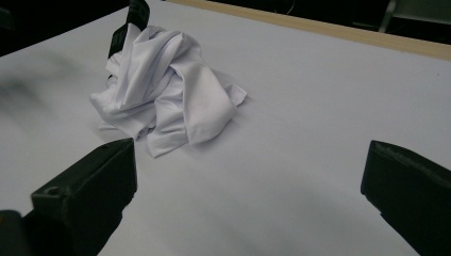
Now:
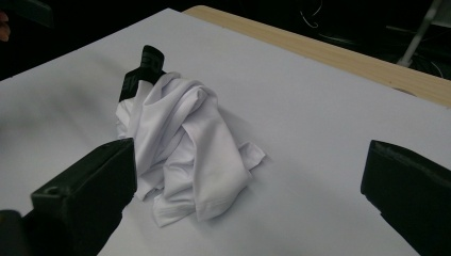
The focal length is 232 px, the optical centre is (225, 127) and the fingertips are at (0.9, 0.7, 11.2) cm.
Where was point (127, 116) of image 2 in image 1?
[117, 67]
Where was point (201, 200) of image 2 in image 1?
[191, 124]
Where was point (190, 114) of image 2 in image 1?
[177, 57]
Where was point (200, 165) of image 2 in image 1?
[188, 96]
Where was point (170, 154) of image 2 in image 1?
[160, 93]
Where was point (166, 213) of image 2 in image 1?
[159, 144]
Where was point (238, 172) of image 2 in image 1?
[224, 102]
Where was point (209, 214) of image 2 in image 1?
[199, 138]
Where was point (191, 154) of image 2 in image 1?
[180, 88]
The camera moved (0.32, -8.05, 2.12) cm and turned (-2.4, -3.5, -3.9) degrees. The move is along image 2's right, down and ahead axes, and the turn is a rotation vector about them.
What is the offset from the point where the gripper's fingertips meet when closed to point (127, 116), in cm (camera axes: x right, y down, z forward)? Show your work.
Match in image 1: (117, 67)
Lens distortion: small
With the camera's turn undone = (117, 67) rotated by (2.4, 3.5, 3.9) degrees = (137, 52)
Disparity in y = 52 - 116 = -64 px
Pixels from centre = 52 - 127 = -75 px
Depth = (focal length * move down - pixels from centre * move ahead) / disparity = (232 * (-8.05) - (-75) * 2.12) / (-64) = (-1867.6 - (-159)) / (-64) = -1708.6 / (-64) = 26.7 cm
Right of the camera = (x - centre x) * depth / focal length = (127 - 225) * 26.7 / 232 = -11.3 cm
Down from the camera = (y - centre y) * depth / focal length = (116 - 127) * 26.7 / 232 = -1.3 cm
Offset = (right, down, depth) - fingertips = (-11.3, -1.3, 26.7) - (0.9, 0.7, 11.2) = (-12.2, -2.0, 15.5) cm
If I closed now, would that point be between the fingertips? no
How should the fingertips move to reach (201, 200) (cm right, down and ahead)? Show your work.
Match in image 1: (191, 124)
Lens distortion: small
With the camera's turn undone = (191, 124) rotated by (2.4, 3.5, 3.9) degrees = (206, 113)
Disparity in y = 113 - 200 = -87 px
Pixels from centre = 113 - 127 = -14 px
Depth = (focal length * move down - pixels from centre * move ahead) / disparity = (232 * (-8.05) - (-14) * 2.12) / (-87) = (-1867.6 - (-29.68)) / (-87) = -1837.92 / (-87) = 21.1 cm
Right of the camera = (x - centre x) * depth / focal length = (201 - 225) * 21.1 / 232 = -2.2 cm
Down from the camera = (y - centre y) * depth / focal length = (200 - 127) * 21.1 / 232 = 6.6 cm
Offset = (right, down, depth) - fingertips = (-2.2, 6.6, 21.1) - (0.9, 0.7, 11.2) = (-3.1, 5.9, 9.9) cm
If I closed now, would that point be between the fingertips? no
